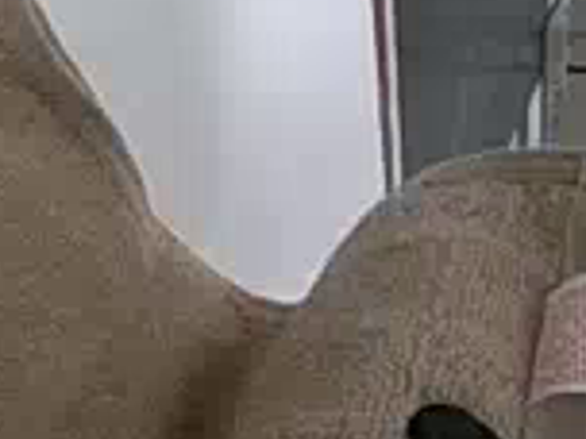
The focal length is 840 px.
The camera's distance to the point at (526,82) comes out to 5.6 m.
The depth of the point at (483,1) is 4.3 m.
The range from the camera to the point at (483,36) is 4.4 m.
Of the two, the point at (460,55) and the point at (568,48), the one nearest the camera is the point at (460,55).
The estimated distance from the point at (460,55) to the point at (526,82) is 1.7 m.
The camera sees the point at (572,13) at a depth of 6.8 m.
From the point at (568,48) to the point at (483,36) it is 2.6 m.
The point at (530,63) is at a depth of 5.7 m.
